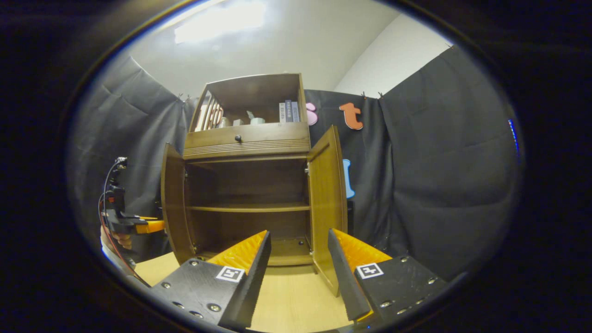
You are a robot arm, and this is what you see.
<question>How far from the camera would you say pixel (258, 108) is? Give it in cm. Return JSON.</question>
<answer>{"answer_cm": 94}</answer>
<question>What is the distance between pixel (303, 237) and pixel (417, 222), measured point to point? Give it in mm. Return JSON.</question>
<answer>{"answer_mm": 718}</answer>
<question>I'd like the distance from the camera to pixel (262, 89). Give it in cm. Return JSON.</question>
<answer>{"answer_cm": 76}</answer>
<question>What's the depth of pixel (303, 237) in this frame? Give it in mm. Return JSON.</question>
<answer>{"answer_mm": 789}</answer>
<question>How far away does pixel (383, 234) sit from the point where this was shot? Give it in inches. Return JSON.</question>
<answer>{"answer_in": 32}</answer>
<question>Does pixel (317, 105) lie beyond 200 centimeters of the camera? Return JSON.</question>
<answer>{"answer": false}</answer>
